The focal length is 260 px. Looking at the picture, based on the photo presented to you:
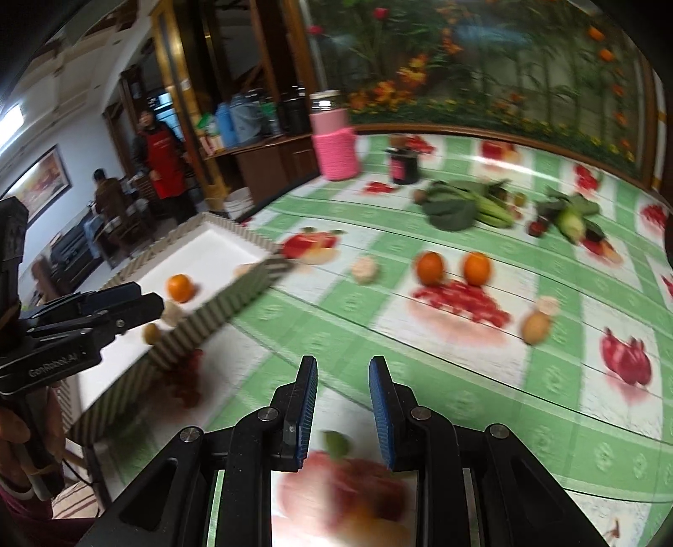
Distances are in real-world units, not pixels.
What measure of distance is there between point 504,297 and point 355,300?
144 millimetres

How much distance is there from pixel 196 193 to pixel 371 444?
175.55 inches

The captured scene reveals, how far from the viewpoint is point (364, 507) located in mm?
117

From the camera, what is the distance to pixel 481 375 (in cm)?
16.6

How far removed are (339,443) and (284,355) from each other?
89 mm

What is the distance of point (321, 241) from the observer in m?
0.33

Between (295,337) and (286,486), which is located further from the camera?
(295,337)

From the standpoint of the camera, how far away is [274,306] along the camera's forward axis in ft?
0.84

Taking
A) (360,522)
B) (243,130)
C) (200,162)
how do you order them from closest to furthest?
(360,522)
(243,130)
(200,162)

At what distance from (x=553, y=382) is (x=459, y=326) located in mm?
96

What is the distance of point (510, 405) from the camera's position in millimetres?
143

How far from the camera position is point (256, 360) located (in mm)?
211

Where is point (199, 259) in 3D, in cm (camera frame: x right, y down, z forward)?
(-20.4, -5.8, 33.9)

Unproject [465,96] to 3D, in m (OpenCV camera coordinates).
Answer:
(0.586, -0.937, 0.817)

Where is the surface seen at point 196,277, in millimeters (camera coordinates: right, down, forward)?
(-190, -29, 308)

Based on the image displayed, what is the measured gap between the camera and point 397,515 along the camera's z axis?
11.0 cm

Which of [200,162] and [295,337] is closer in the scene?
[295,337]

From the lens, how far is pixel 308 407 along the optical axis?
0.298ft

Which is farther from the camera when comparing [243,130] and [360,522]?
[243,130]

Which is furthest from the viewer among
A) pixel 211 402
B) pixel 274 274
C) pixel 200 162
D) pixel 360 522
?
pixel 200 162

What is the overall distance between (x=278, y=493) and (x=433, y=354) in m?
0.15

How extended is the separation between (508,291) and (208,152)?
2.12m

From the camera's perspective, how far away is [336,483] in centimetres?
13.1
